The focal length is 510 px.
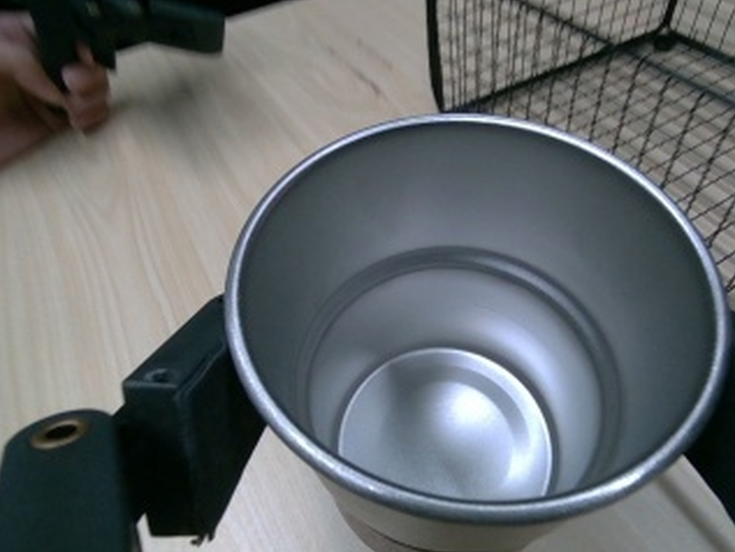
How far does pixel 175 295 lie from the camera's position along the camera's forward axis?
26.4 cm

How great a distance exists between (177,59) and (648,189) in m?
0.445

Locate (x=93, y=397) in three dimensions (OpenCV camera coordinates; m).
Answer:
(-0.120, 0.054, 0.232)

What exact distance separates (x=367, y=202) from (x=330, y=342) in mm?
33

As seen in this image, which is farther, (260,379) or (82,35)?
(82,35)

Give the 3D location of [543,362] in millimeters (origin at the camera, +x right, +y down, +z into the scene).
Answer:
(42, 21, 117)

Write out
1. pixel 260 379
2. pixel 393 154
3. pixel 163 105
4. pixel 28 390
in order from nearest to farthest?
1. pixel 260 379
2. pixel 393 154
3. pixel 28 390
4. pixel 163 105

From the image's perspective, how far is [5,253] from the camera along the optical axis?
301 mm

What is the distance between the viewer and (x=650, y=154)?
284 millimetres

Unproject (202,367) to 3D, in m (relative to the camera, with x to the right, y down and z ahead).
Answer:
(-0.021, 0.012, 0.067)

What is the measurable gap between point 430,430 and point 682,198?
0.712 ft

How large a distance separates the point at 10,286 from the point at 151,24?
0.534ft

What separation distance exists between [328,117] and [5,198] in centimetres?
21.0

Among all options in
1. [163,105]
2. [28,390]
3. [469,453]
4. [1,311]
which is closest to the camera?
[469,453]

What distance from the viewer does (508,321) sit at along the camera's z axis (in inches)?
4.76

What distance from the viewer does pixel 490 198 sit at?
0.100 metres

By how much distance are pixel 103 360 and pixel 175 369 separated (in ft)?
0.674

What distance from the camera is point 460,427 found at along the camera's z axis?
0.122 metres

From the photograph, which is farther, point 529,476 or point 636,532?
point 636,532

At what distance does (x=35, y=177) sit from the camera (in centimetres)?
34.6

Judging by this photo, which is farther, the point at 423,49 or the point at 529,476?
the point at 423,49

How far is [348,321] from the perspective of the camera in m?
0.115

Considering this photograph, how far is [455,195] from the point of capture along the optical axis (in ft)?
0.331
